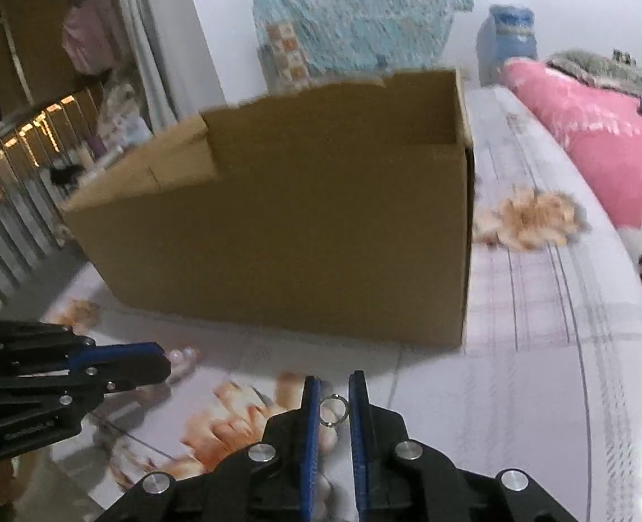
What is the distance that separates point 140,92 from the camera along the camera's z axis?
170.9 centimetres

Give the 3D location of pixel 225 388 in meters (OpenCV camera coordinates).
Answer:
(-0.059, 0.077, 0.196)

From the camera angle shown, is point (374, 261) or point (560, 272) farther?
point (560, 272)

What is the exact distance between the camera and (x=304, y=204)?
0.475 ft

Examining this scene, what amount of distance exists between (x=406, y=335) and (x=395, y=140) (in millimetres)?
222

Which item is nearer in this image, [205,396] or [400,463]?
[400,463]

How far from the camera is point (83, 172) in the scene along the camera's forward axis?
148.8 cm

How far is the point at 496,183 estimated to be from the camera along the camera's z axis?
11.55 inches

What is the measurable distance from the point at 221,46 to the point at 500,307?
2.08 meters

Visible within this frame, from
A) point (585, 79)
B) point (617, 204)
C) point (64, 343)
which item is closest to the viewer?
point (64, 343)

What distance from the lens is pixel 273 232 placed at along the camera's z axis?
6.38 inches

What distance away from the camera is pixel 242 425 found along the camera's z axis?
17.2 cm

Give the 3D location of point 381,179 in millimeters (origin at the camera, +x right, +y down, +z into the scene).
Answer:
(22, -31, 125)

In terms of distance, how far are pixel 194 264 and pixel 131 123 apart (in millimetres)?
1908

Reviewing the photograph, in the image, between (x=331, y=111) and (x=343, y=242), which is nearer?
(x=343, y=242)

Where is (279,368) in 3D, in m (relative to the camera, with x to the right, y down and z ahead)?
(-0.025, 0.064, 0.199)

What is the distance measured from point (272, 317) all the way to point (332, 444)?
0.09 meters

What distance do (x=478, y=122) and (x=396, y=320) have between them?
408mm

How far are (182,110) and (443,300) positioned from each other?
2085mm

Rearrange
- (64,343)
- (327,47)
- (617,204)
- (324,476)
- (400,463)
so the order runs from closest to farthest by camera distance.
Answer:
1. (400,463)
2. (324,476)
3. (64,343)
4. (617,204)
5. (327,47)

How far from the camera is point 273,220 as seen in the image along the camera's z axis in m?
0.16

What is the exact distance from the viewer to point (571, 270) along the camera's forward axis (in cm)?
17.7

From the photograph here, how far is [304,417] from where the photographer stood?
9.0 centimetres
